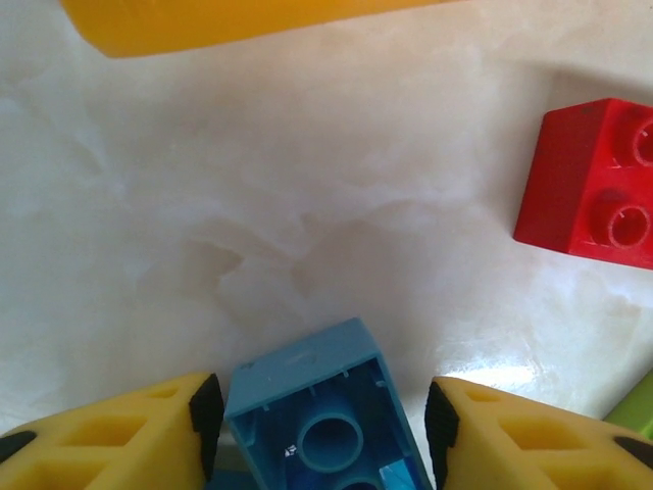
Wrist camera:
[request] What distance separates the orange bin at pixel (225, 20) from the camera? A rough figure will do. Say it as you would aloud.
[reply] Eight centimetres.
[request] Find the depth of pixel (455, 179). A rough figure will do. Say it as you would aloud.
[reply] Ten centimetres.
[request] Give an estimate of the distance between the blue brick at pixel (307, 383) and the red brick at pixel (597, 184). A rough figure will do. Say it as you would aloud.
[reply] Seven centimetres.
[request] Depth reading at the red brick at pixel (597, 184)? A rough figure will do. Say it as you would aloud.
[reply] Eight centimetres.
[request] How far does the camera sit from the blue brick at pixel (307, 383)? A rough figure will do. Say it as you would aloud.
[reply] Eight centimetres.
[request] is pixel (131, 184) further away than 20 centimetres from cam
Reply YES or NO.
[reply] NO.
[request] What's the 3D distance pixel (232, 260) to pixel (215, 34)? A rough figure will do. Say it as you would aloud.
[reply] Five centimetres.
[request] Where along the depth axis is pixel (61, 173), counting from the camera? A rough figure will do. Say it as you would aloud.
[reply] Nine centimetres.
